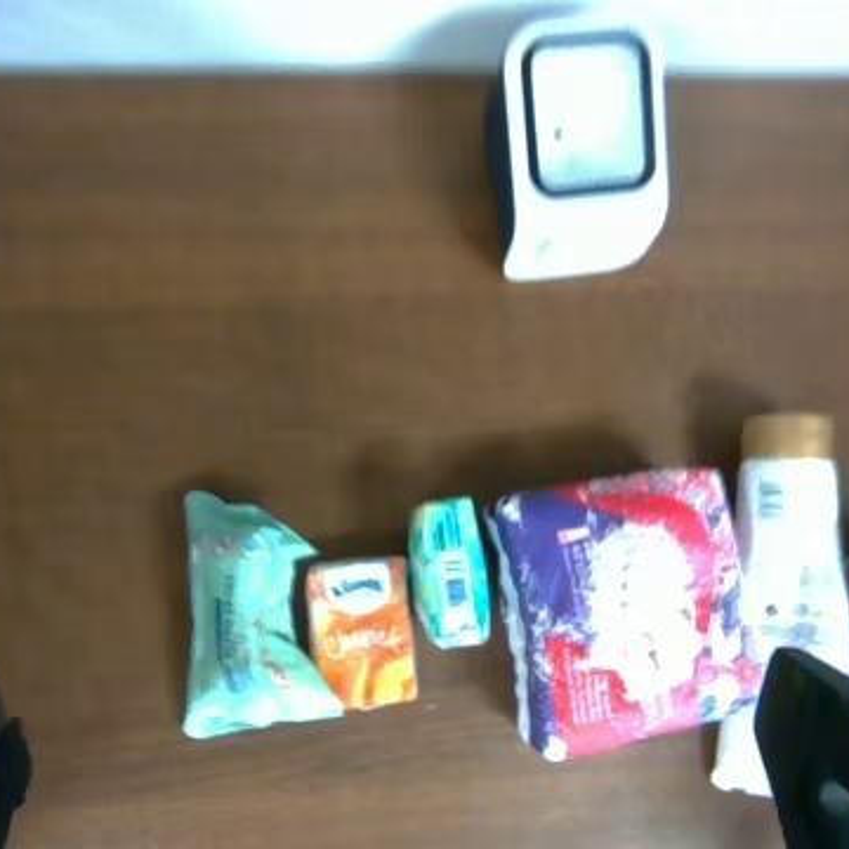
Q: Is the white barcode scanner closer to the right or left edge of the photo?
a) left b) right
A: b) right
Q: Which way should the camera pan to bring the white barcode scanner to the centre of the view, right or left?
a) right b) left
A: a) right
